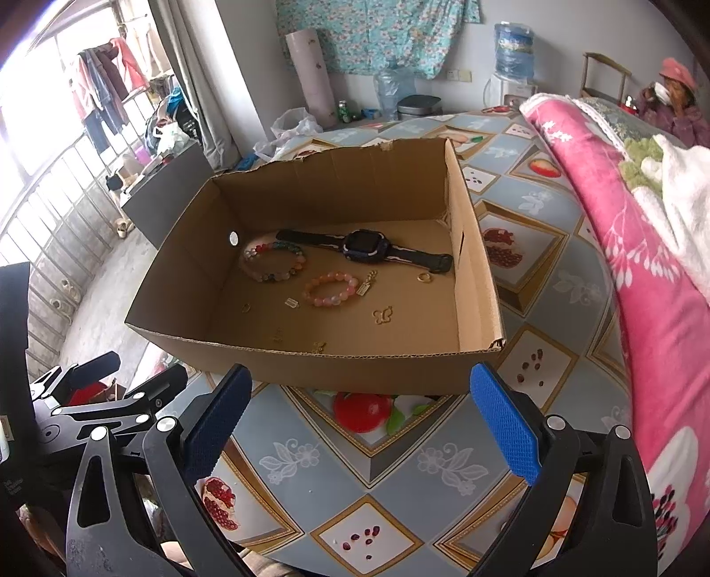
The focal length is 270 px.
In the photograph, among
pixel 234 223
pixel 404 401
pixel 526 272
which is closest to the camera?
pixel 404 401

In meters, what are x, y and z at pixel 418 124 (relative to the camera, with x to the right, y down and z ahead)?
(0.123, -0.370, 0.511)

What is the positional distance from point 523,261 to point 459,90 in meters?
1.839

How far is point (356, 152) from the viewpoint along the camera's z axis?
26.1 cm

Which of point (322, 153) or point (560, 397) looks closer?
point (560, 397)

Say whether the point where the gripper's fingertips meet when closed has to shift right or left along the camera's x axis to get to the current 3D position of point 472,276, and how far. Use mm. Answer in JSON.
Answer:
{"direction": "right", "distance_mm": 74}

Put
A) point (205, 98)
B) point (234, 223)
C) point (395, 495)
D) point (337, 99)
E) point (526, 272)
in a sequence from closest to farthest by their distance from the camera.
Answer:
point (395, 495), point (526, 272), point (234, 223), point (205, 98), point (337, 99)

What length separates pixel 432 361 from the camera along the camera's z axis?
13.2cm

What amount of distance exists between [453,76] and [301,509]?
6.915 ft

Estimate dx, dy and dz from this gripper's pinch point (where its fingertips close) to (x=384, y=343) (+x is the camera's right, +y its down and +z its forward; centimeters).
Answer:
(1.9, 1.1, 11.9)

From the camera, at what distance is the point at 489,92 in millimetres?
1309

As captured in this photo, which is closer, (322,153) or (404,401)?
(404,401)

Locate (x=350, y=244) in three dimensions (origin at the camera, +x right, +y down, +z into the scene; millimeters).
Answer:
(-14, -54, 306)

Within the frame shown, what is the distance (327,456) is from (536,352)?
206mm

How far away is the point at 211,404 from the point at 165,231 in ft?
5.286

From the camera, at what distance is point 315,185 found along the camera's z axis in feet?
0.985

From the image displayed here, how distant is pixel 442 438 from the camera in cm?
19.2

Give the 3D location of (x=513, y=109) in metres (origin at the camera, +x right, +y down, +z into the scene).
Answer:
(0.356, -0.432, 0.465)

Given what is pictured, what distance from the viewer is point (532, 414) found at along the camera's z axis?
0.224 ft

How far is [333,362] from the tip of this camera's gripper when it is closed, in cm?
2.3

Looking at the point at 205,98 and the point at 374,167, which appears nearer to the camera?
the point at 374,167

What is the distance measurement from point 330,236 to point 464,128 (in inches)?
15.51

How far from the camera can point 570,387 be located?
0.582 ft

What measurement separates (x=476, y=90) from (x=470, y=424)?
2018 mm

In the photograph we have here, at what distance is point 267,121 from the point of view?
1438 mm

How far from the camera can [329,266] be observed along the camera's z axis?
312mm

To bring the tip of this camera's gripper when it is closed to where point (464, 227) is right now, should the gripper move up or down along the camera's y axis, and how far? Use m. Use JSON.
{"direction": "up", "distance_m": 0.087}
